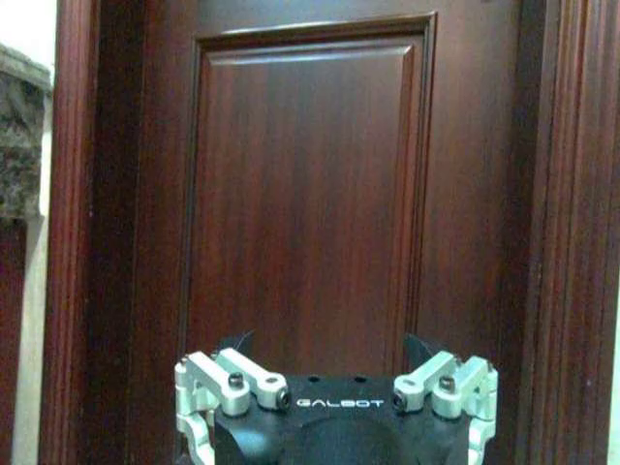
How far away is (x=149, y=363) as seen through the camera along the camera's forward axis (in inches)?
25.37

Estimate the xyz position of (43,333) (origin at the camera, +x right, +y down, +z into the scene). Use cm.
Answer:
(-53.3, 14.9, 60.6)

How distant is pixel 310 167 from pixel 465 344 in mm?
328

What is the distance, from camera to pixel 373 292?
52.3 centimetres

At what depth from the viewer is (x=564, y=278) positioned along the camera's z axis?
13.58 inches

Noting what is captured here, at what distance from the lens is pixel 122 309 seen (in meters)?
0.63

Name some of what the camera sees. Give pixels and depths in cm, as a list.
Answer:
- door panel (310, 194): 55.4 cm

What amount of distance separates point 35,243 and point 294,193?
19.47 inches

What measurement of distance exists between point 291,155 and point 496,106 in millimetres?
329

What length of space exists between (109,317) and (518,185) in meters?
0.71

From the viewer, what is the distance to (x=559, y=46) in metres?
0.36

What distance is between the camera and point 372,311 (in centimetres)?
52.3

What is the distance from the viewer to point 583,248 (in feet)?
1.11

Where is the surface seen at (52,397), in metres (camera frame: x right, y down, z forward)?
(-0.471, 0.222, 0.555)

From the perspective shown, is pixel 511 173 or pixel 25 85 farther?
pixel 25 85

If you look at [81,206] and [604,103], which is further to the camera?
[81,206]

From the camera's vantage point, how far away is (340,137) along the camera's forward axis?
540 mm

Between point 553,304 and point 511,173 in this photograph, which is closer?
point 553,304
